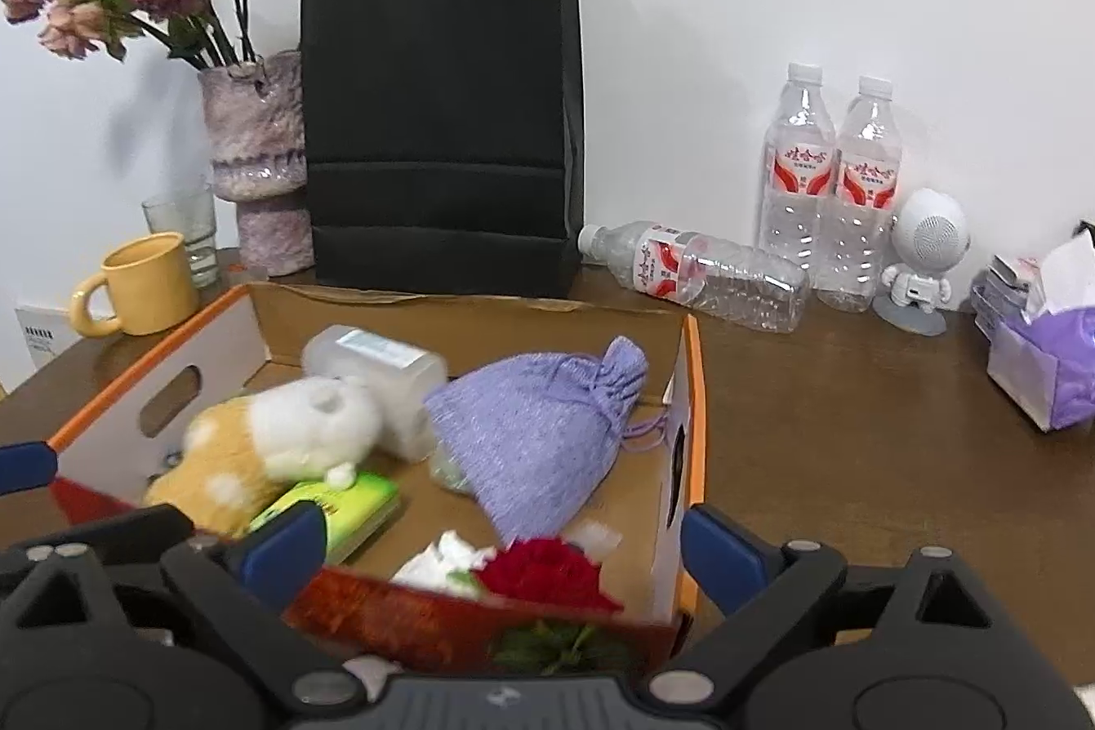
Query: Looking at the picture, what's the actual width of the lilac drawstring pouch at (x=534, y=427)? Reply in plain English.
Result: The breadth of the lilac drawstring pouch at (x=534, y=427) is about 8.4 centimetres.
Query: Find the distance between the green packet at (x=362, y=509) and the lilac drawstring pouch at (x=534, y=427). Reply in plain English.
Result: A straight line from the green packet at (x=362, y=509) to the lilac drawstring pouch at (x=534, y=427) would be 9.6 centimetres long.
